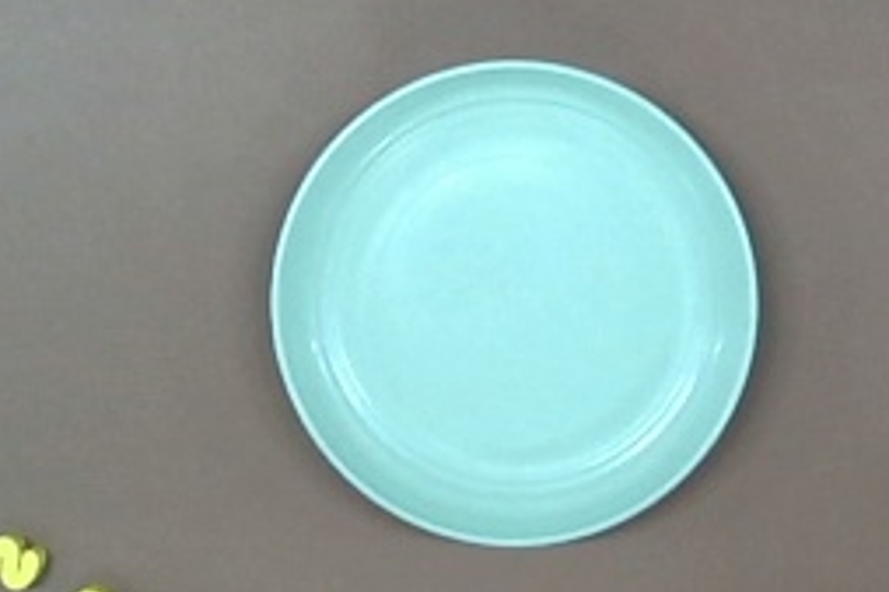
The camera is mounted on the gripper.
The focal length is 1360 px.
Does the green plate stretch wider than 40 cm? (yes/no)
=> No.
